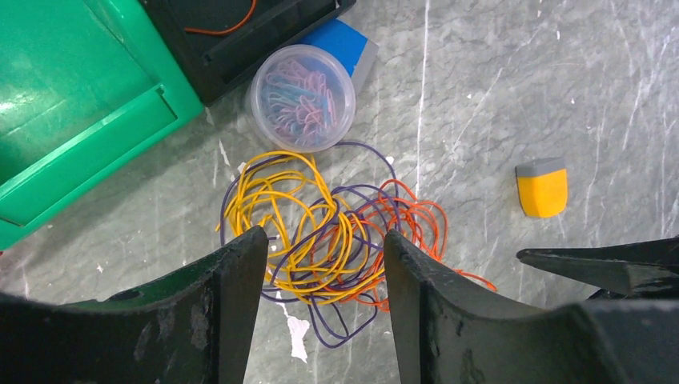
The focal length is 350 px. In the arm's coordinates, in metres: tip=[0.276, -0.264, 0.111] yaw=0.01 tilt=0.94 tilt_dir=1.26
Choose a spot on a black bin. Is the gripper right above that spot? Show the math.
Black bin: pixel (220, 60)
Where the gripper would land: (274, 217)
Gap right in the image ≈ -0.039 m
Gap up in the image ≈ 0.088 m
Image right, in the arm's axes = (cos(yaw), sin(yaw)) = (cos(0.01), sin(0.01)) = (1.000, 0.010)
Image up, in the arm's axes = (-sin(yaw), cos(yaw)) = (-0.010, 1.000)
Move = gap right · image right + gap up · image up = -0.039 · (1.000, 0.010) + 0.088 · (-0.010, 1.000) = (-0.040, 0.088) m
Goal = tip + move = (0.276, -0.264) + (-0.040, 0.088) = (0.236, -0.176) m
Distance to move = √((-0.040)² + 0.088²) = 0.097 m
Lined up (within 0.02 m)? 0.097 ≥ 0.02, so no
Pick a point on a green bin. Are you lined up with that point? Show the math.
Green bin: pixel (98, 95)
Where the gripper would land: (274, 217)
Gap right in the image ≈ -0.104 m
Gap up in the image ≈ 0.073 m
Image right, in the arm's axes = (cos(yaw), sin(yaw)) = (cos(0.01), sin(0.01)) = (1.000, 0.010)
Image up, in the arm's axes = (-sin(yaw), cos(yaw)) = (-0.010, 1.000)
Move = gap right · image right + gap up · image up = -0.104 · (1.000, 0.010) + 0.073 · (-0.010, 1.000) = (-0.105, 0.072) m
Goal = tip + move = (0.276, -0.264) + (-0.105, 0.072) = (0.171, -0.192) m
Distance to move = √((-0.105)² + 0.072²) = 0.127 m
Lined up (within 0.02 m)? 0.127 ≥ 0.02, so no
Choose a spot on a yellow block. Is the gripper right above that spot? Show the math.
Yellow block: pixel (543, 190)
Where the gripper would land: (274, 217)
Gap right in the image ≈ 0.238 m
Gap up in the image ≈ 0.021 m
Image right, in the arm's axes = (cos(yaw), sin(yaw)) = (cos(0.01), sin(0.01)) = (1.000, 0.010)
Image up, in the arm's axes = (-sin(yaw), cos(yaw)) = (-0.010, 1.000)
Move = gap right · image right + gap up · image up = 0.238 · (1.000, 0.010) + 0.021 · (-0.010, 1.000) = (0.238, 0.023) m
Goal = tip + move = (0.276, -0.264) + (0.238, 0.023) = (0.514, -0.241) m
Distance to move = √(0.238² + 0.023²) = 0.239 m
Lined up (within 0.02 m)? 0.239 ≥ 0.02, so no
